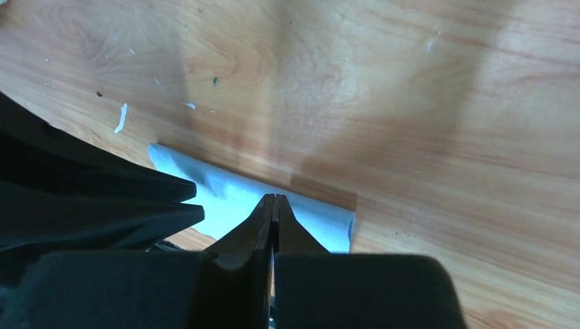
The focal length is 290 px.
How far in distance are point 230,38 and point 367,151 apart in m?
0.08

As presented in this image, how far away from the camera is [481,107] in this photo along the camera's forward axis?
4.01 inches

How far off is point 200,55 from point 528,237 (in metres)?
0.17

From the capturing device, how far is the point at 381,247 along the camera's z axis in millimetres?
151

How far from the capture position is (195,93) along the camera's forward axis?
16.0 centimetres

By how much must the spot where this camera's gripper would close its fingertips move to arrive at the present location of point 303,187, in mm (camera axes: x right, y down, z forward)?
(14, -7, 7)

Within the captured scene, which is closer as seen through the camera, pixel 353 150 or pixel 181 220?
pixel 353 150

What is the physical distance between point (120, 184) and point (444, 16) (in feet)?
0.50

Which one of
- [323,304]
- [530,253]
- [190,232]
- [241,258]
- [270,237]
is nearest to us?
[323,304]

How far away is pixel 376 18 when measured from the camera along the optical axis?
10.4 centimetres

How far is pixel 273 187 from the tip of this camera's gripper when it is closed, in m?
0.02

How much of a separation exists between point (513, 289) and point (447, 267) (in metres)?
0.03

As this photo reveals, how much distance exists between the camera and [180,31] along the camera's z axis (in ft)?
0.48

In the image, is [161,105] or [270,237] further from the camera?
[161,105]

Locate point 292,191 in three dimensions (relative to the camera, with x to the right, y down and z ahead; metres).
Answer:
(0.003, 0.016, 0.162)

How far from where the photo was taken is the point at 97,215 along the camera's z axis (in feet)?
0.39

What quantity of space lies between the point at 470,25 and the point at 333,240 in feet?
0.35

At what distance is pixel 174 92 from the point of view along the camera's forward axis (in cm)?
16.7

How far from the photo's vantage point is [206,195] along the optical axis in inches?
7.34

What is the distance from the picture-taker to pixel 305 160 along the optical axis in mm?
147

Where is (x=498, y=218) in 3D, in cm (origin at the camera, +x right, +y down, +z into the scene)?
(8.5, 2.3, 11.7)

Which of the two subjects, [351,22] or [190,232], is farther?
[190,232]

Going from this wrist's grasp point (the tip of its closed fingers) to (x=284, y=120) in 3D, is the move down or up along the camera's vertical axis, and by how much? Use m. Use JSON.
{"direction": "up", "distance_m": 0.040}

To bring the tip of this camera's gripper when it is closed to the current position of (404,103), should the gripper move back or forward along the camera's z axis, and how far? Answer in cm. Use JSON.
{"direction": "back", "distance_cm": 3.6}

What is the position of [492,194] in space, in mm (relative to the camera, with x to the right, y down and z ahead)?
(80, 12, 114)

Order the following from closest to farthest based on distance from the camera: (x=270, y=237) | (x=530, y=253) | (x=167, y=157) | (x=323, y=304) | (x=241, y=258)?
1. (x=323, y=304)
2. (x=241, y=258)
3. (x=270, y=237)
4. (x=530, y=253)
5. (x=167, y=157)

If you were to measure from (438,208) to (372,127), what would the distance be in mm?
46
